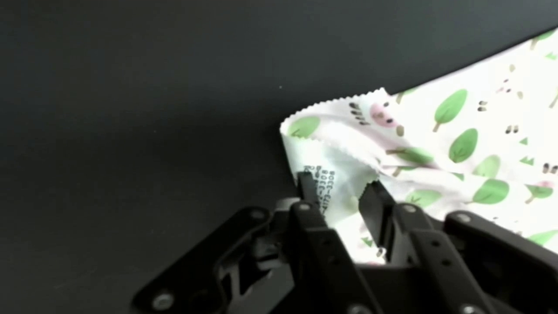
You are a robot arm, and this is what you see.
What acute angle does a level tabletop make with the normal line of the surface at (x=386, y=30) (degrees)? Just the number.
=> 90
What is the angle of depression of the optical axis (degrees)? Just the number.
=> 70
